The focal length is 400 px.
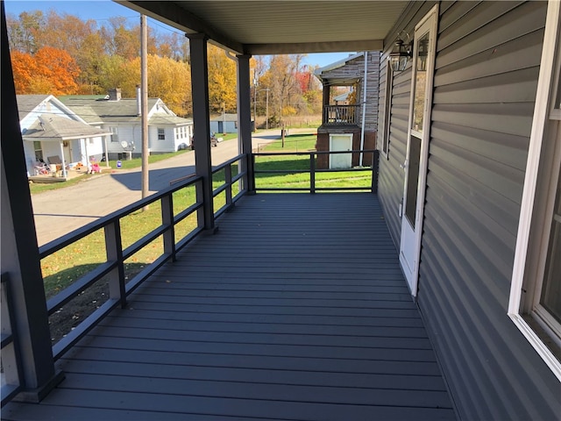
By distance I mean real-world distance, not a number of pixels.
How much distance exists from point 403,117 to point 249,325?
2.70 metres

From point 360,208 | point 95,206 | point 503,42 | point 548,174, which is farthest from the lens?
point 95,206

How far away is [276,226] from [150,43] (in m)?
28.8

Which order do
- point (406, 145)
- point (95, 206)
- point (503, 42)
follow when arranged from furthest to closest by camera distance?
point (95, 206)
point (406, 145)
point (503, 42)

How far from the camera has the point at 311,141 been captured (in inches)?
1207

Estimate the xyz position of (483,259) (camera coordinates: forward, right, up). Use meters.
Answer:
(1.65, 0.83, -0.20)

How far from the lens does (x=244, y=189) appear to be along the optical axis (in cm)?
732

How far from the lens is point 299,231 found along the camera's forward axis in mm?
5031

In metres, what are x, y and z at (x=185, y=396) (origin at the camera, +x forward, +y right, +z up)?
(2.06, -0.49, -0.95)

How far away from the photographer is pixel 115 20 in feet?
81.1

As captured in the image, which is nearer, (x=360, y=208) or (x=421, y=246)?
(x=421, y=246)

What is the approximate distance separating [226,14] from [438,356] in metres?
3.71

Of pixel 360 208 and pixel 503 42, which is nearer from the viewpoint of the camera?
pixel 503 42

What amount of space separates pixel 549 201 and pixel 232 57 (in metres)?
6.10

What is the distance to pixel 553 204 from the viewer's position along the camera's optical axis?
45.6 inches

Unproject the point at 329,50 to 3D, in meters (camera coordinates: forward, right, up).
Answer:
(6.32, 0.76, 2.51)

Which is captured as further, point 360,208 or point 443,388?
point 360,208

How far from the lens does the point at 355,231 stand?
495 centimetres

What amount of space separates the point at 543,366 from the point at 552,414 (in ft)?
0.39

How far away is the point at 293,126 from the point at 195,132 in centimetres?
4306

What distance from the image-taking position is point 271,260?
4027 mm

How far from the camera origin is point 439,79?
2533 millimetres

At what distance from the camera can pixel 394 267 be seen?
12.4 feet
